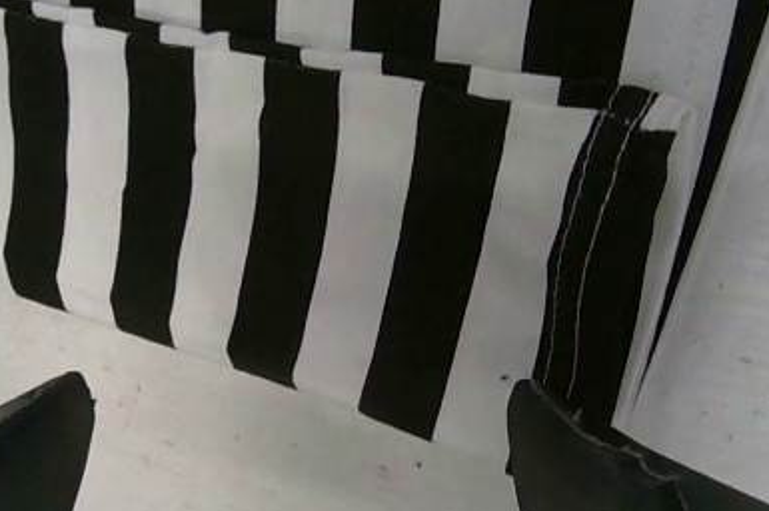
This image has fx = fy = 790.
fingers to the striped cloth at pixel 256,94 forward along the gripper's axis (cm) ... 8
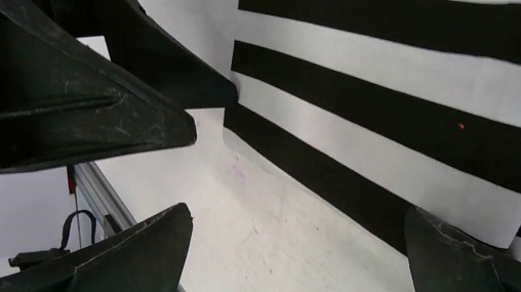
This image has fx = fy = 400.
fingers to the striped cloth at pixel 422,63 forward along the gripper's axis (cm) ... 7
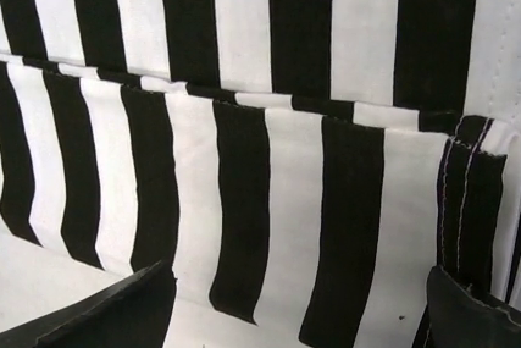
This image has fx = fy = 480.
fingers to the striped cloth at pixel 220,100 forward along the gripper's axis (cm) ... 5
